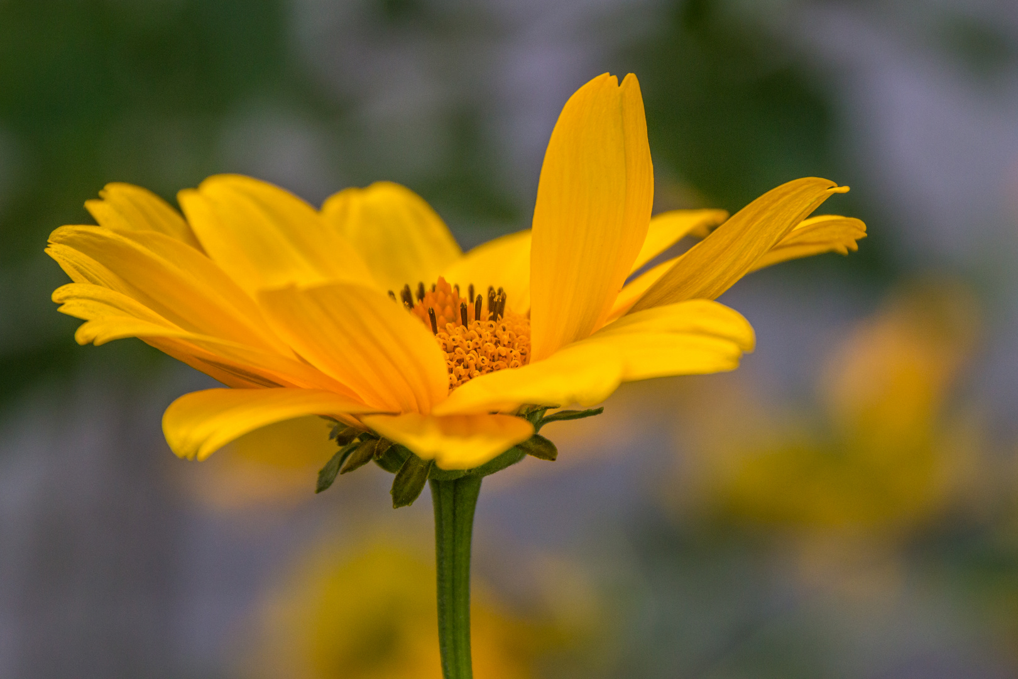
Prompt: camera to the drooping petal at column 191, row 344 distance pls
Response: Somewhere near 4.4 inches.

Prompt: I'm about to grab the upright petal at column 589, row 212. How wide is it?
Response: Somewhere near 0.4 inches.

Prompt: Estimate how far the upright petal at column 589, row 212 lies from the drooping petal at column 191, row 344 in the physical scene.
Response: Best guess: 1.3 inches.

